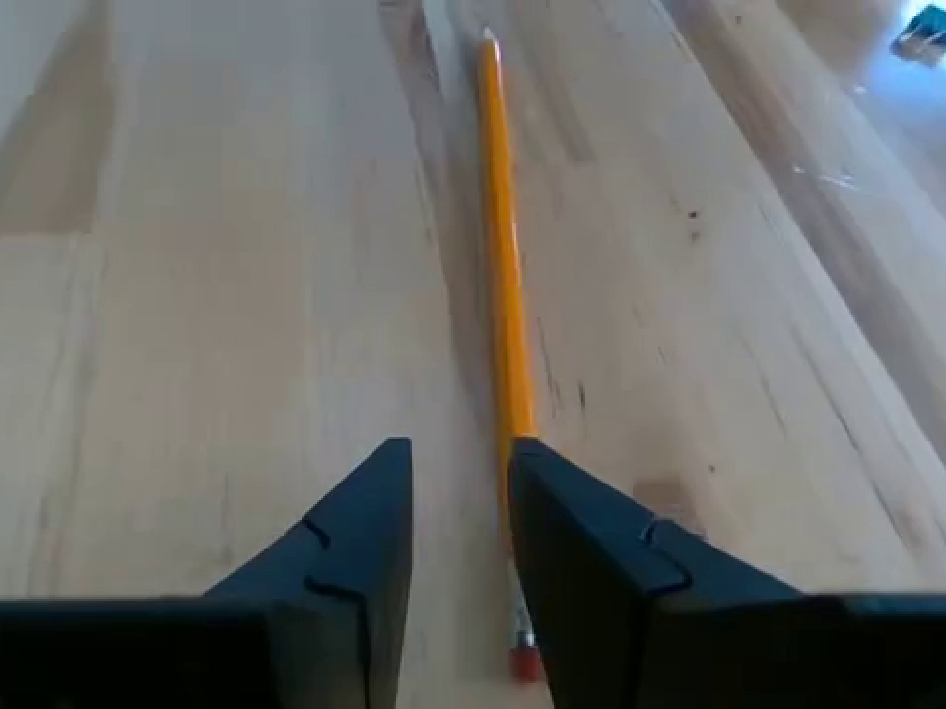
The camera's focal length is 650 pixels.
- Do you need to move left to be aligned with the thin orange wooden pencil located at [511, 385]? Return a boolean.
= False
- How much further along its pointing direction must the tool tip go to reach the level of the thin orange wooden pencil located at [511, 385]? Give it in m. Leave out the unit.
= 0.029
